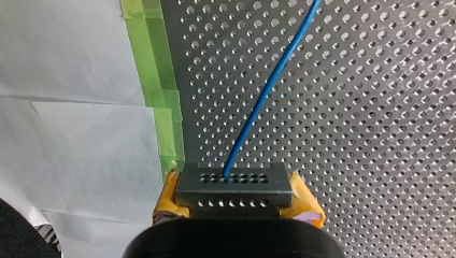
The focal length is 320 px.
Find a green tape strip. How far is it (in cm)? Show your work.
Location: (156, 81)
Opposite edges: (142, 88), (174, 81)
Apparent span = √((174 - 142)² + (88 - 81)²) = 33 px
Real span ≈ 4.7 cm
Depth = focal length · real span / apparent span = 320 · 4.7 / 33 = 45.6 cm
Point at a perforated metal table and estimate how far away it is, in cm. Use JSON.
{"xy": [376, 108], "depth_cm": 41.2}
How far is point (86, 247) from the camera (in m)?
0.661
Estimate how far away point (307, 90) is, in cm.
41.4
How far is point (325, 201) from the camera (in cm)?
49.6
